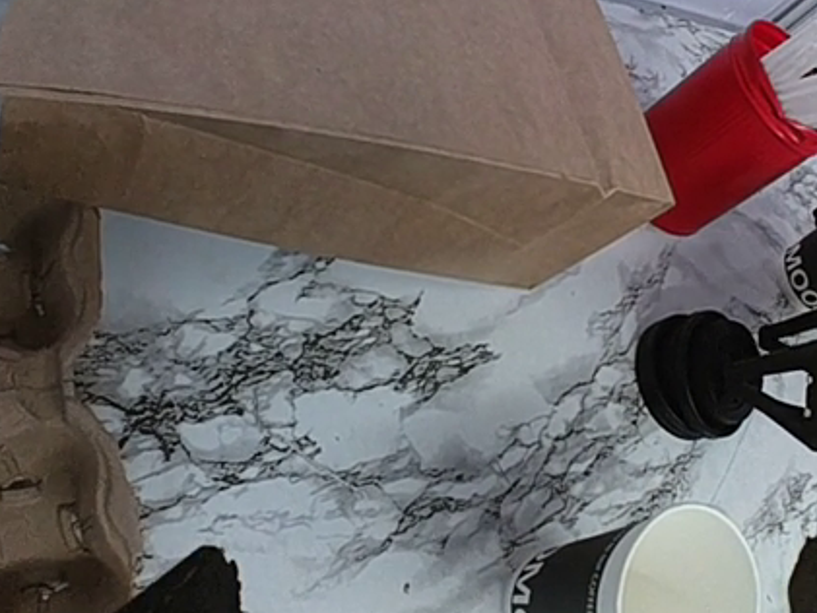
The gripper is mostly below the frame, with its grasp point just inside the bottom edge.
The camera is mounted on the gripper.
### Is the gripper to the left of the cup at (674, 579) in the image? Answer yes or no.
Yes

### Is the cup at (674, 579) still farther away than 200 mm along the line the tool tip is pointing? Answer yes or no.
No

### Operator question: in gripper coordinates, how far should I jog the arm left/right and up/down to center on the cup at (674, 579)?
78 mm right / 170 mm down

